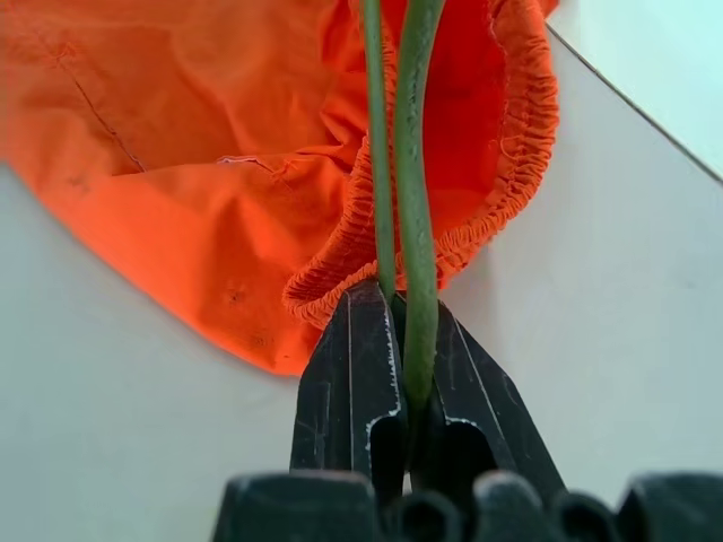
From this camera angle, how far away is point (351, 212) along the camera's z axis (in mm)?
101

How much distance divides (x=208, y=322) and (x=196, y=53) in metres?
0.121

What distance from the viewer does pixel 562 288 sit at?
0.172 metres

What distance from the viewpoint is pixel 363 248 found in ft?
0.342

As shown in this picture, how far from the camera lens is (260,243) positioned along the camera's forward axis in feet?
0.485

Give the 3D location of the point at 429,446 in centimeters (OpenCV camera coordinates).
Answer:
(1.1, 2.5, 6.2)

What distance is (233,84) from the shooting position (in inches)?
7.21

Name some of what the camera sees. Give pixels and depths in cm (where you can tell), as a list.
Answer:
- green wire [417, 227]
- elastic waistband [508, 192]: 10.5 cm

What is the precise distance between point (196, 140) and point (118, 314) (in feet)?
0.246

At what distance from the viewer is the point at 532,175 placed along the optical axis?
4.10 inches

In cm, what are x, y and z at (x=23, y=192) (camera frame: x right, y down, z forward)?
(-11.3, -2.5, 15.2)

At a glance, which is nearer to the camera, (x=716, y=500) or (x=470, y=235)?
(x=716, y=500)

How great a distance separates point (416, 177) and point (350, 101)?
112 millimetres

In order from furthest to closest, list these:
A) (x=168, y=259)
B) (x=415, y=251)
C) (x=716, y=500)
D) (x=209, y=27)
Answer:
1. (x=209, y=27)
2. (x=168, y=259)
3. (x=415, y=251)
4. (x=716, y=500)

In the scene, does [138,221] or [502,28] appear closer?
[502,28]

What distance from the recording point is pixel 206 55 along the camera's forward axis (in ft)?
0.621

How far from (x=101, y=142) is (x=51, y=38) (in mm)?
58

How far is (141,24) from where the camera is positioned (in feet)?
0.631
